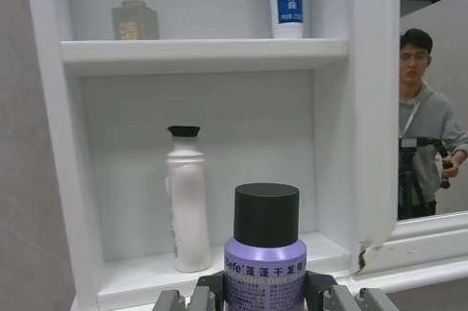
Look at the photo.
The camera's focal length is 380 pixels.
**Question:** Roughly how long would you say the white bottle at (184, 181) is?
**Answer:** about 0.144 meters

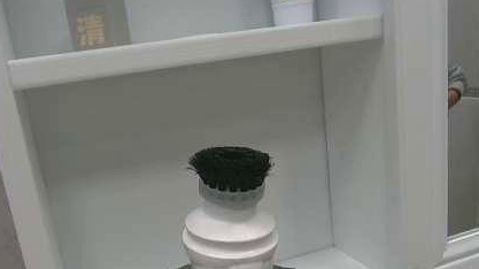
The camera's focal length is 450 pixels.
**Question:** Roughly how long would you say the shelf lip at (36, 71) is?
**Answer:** about 0.258 meters

